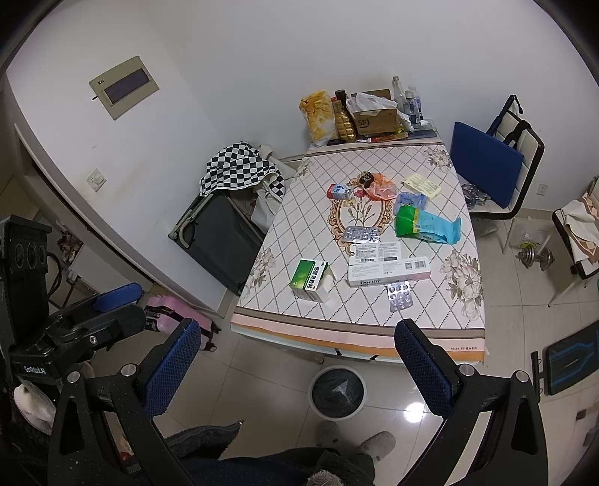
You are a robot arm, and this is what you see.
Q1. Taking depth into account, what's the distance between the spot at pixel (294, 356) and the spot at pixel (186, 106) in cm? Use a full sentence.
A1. The vector from the spot at pixel (294, 356) to the spot at pixel (186, 106) has a length of 163.9 cm.

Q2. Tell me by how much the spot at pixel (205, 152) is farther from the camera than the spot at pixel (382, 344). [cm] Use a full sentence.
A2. How much farther the spot at pixel (205, 152) is than the spot at pixel (382, 344) from the camera: 84.9 cm.

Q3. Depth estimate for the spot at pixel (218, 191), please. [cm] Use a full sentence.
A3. From the lens, the spot at pixel (218, 191) is about 125.3 cm away.

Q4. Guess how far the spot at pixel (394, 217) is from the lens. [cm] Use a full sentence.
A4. The spot at pixel (394, 217) lies at roughly 63.7 cm from the camera.

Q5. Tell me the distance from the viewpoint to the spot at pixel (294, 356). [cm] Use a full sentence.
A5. Along the camera's viewing axis, the spot at pixel (294, 356) is 119.8 cm out.

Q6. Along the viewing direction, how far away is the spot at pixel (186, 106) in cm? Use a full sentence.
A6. The camera sees the spot at pixel (186, 106) at a depth of 109.8 cm.

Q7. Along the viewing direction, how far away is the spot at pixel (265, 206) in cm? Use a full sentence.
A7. The camera sees the spot at pixel (265, 206) at a depth of 131.9 cm.

